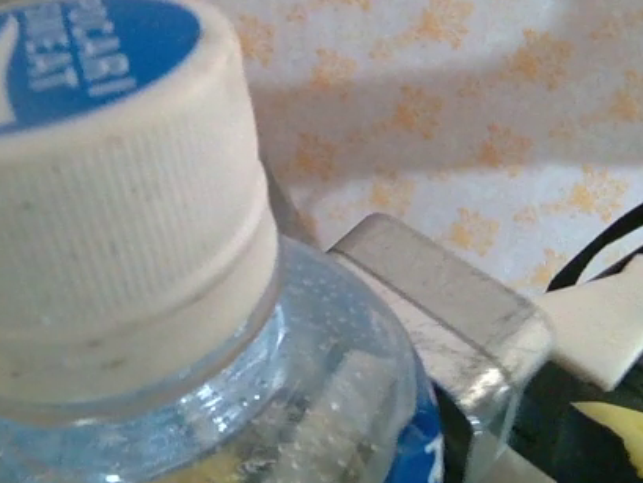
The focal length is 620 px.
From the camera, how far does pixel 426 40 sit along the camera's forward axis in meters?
0.594

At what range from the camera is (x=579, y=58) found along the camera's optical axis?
1.840 ft

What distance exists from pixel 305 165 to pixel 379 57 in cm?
14.6

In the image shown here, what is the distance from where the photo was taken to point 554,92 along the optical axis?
0.579 metres

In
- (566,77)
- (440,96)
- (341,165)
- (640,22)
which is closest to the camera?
(640,22)

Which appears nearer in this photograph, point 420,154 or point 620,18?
point 620,18

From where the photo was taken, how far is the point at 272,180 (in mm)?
677

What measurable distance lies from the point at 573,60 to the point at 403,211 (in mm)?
220

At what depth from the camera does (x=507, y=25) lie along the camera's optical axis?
56.7 cm

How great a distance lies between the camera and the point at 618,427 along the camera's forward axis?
3.32 inches

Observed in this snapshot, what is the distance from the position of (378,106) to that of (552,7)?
7.16 inches

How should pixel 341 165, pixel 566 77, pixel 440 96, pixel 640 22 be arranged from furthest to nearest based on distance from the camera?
pixel 341 165 > pixel 440 96 > pixel 566 77 > pixel 640 22

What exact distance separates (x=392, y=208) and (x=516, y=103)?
0.548 ft

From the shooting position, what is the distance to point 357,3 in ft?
1.969

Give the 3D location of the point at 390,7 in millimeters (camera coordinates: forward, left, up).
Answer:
(592, -66, 226)

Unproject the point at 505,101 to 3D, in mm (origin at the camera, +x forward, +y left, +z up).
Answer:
(597, -173, 133)

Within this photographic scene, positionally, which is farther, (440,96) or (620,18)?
(440,96)

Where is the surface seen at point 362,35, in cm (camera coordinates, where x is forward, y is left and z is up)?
(61.1, -4.0, 20.5)

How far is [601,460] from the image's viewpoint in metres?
0.085

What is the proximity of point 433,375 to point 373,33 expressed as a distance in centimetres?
55.4

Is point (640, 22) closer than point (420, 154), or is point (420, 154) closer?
point (640, 22)

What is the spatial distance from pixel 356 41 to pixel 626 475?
0.583 meters

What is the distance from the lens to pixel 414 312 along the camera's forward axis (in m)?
0.109
